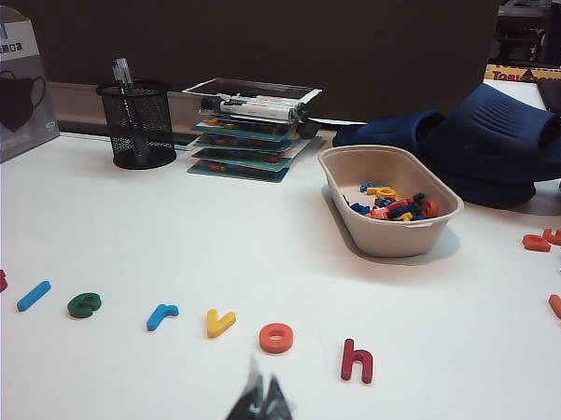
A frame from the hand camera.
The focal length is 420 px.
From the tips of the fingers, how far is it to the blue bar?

Roughly 31.7 centimeters

